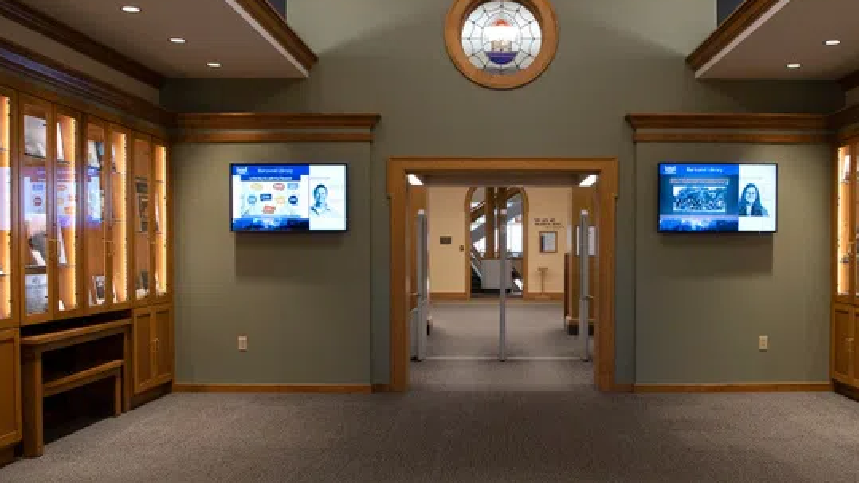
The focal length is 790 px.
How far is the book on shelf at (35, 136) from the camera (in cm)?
521.7
